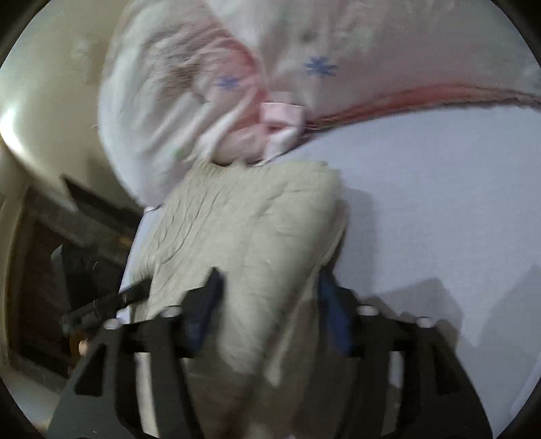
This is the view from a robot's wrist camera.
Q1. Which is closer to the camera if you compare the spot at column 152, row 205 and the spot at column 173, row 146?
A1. spot at column 173, row 146

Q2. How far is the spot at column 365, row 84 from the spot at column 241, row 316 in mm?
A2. 200

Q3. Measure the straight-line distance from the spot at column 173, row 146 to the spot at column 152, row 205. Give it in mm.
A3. 261

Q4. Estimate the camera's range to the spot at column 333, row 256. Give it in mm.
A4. 125

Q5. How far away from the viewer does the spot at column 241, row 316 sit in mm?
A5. 88

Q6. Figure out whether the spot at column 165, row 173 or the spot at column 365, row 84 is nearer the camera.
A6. spot at column 365, row 84

